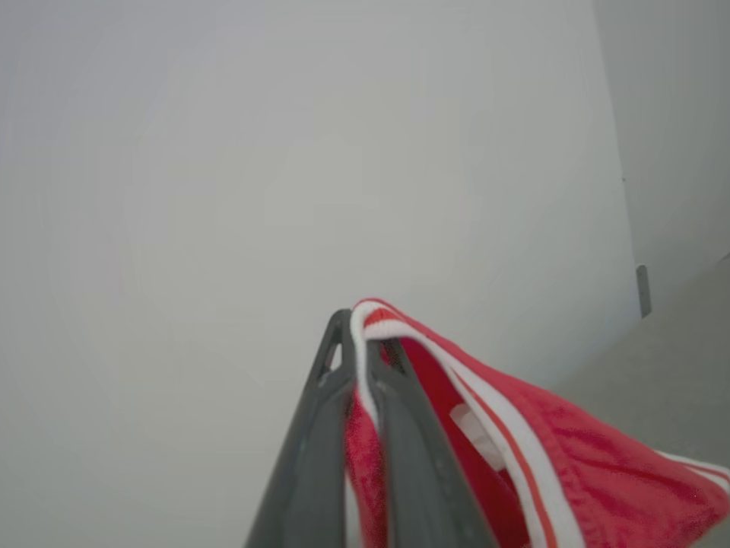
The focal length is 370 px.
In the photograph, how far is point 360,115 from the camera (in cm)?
46.0

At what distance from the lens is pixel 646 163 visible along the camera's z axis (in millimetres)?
632

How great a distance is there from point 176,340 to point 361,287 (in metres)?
0.24

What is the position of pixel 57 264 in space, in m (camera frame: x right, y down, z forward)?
(-0.332, -0.010, 0.388)

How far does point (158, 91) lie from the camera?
0.38m

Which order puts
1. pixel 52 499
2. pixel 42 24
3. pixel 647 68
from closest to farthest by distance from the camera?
1. pixel 42 24
2. pixel 52 499
3. pixel 647 68

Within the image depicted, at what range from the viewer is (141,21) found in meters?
0.37

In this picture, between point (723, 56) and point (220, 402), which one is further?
point (723, 56)

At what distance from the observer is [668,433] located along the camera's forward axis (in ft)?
1.48

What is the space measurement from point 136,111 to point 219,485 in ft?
1.61

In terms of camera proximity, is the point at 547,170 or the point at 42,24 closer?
the point at 42,24

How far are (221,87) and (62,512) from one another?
1.843ft

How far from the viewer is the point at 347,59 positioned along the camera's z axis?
1.437 ft

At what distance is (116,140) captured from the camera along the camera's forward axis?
381mm

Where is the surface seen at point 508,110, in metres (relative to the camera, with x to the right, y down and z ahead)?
(0.203, -0.231, 0.523)

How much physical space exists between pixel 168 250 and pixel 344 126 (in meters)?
0.26

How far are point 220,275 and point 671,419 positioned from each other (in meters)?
0.59

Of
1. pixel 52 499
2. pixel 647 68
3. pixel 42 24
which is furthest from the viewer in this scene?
pixel 647 68

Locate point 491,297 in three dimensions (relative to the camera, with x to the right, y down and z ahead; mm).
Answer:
(203, 39, 607)

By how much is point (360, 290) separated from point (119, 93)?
1.178ft

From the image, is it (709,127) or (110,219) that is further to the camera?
(709,127)

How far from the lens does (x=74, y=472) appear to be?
0.46 metres

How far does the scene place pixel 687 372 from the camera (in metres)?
0.52
